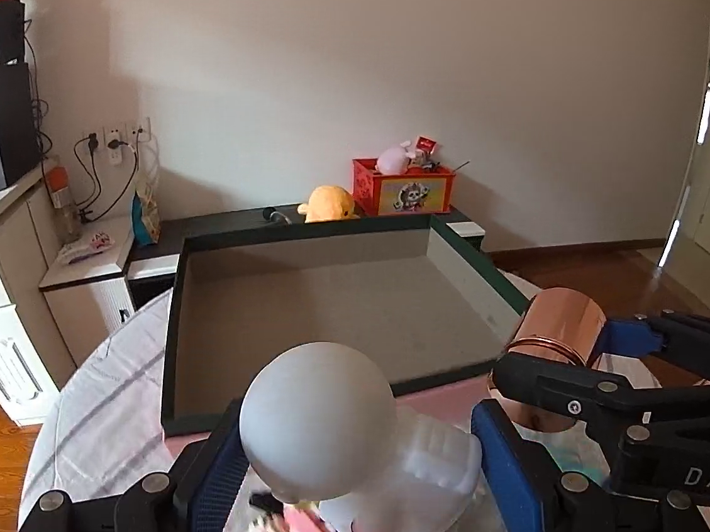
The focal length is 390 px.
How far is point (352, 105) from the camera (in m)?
1.28
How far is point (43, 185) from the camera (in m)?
0.88
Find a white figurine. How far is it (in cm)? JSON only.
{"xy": [389, 473], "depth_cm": 9.5}
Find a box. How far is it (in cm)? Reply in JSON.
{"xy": [414, 192], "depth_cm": 132.3}
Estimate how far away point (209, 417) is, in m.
0.20
